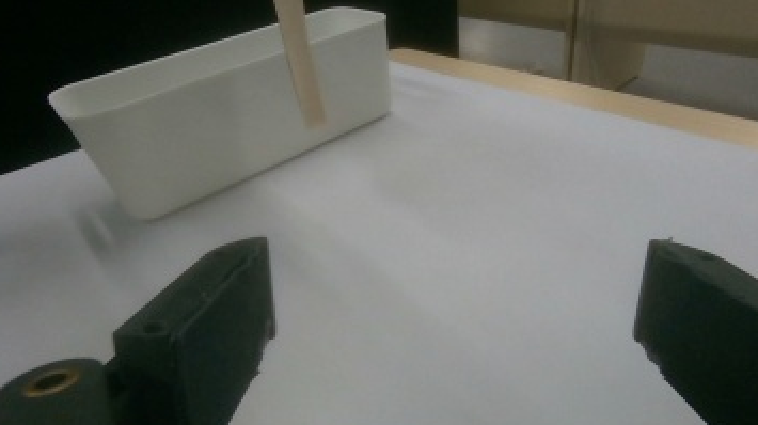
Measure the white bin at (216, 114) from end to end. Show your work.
Actual span ≈ 25.6 cm
Opposite edges: (90, 157), (387, 69)
Span in pixels = sqrt((387 - 90)^2 + (157 - 69)^2) = 310 px
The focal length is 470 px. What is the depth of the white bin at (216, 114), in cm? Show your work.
Distance = focal length * actual span / span in pixels = 470 * 25.6 / 310 = 38.8 cm
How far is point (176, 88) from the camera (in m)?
0.333
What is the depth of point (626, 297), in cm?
25.4
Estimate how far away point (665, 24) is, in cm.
153.5
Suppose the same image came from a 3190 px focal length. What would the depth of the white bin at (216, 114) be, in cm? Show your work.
Distance = focal length * actual span / span in pixels = 3190 * 25.6 / 310 = 263.4 cm
